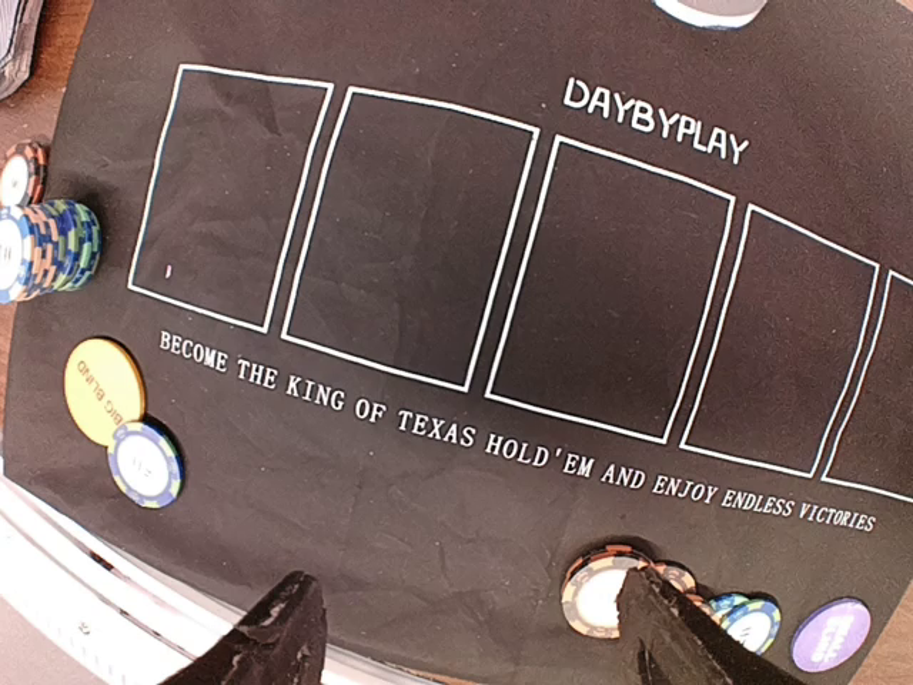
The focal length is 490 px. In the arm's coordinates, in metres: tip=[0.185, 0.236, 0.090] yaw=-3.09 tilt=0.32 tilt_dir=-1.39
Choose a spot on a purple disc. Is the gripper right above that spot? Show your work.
Purple disc: at (832, 634)
Spot straight below the gripper: (478, 468)
Gap right in the image ≈ 0.182 m
Gap up in the image ≈ -0.109 m
Image right, in the arm's axes = (cos(yaw), sin(yaw)) = (cos(-3.09), sin(-3.09)) = (-0.999, -0.052)
Image up, in the arm's axes = (-sin(yaw), cos(yaw)) = (0.052, -0.999)
Move = gap right × image right + gap up × image up = 0.182 × (-0.999, -0.052) + (-0.109) × (0.052, -0.999) = (-0.187, 0.099) m
New position = tip + move = (0.185, 0.236) + (-0.187, 0.099) = (-0.002, 0.335) m
Length of the move = √((-0.187)² + 0.099²) = 0.212 m
Lined up (within 0.02 m)? 0.212 ≥ 0.02, so no
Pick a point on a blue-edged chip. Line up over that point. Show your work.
Blue-edged chip: at (144, 460)
Spot straight below the gripper: (478, 468)
Gap right in the image ≈ -0.141 m
Gap up in the image ≈ -0.002 m
Image right, in the arm's axes = (cos(yaw), sin(yaw)) = (cos(-3.09), sin(-3.09)) = (-0.999, -0.052)
Image up, in the arm's axes = (-sin(yaw), cos(yaw)) = (0.052, -0.999)
Move = gap right × image right + gap up × image up = -0.141 × (-0.999, -0.052) + (-0.002) × (0.052, -0.999) = (0.141, 0.009) m
New position = tip + move = (0.185, 0.236) + (0.141, 0.009) = (0.326, 0.245) m
Length of the move = √(0.141² + 0.009²) = 0.141 m
Lined up before the move (within 0.02 m)? 0.141 ≥ 0.02, so no
